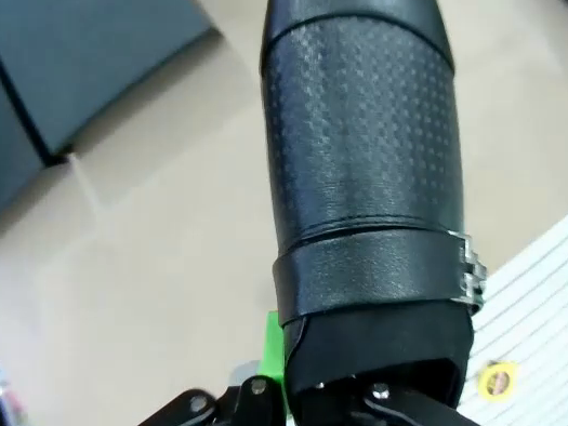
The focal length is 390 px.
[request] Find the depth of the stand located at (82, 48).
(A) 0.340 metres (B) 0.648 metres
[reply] (A) 0.340 metres
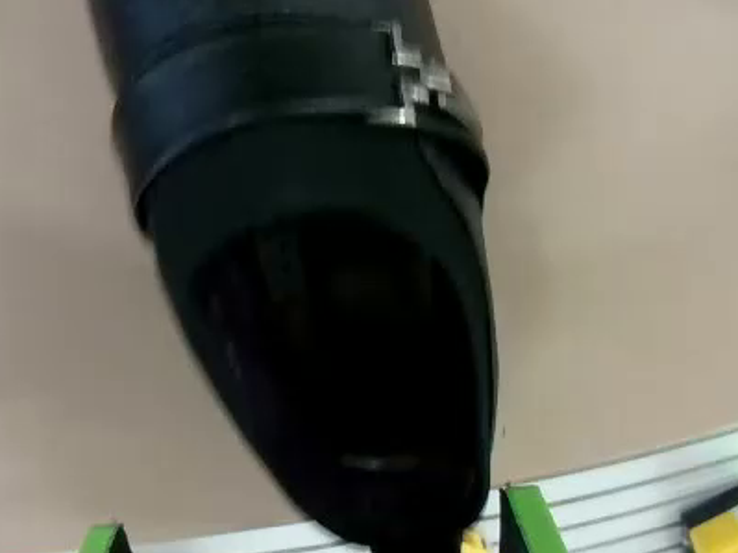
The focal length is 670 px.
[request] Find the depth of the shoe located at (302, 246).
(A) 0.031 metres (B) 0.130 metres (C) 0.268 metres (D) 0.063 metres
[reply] (B) 0.130 metres
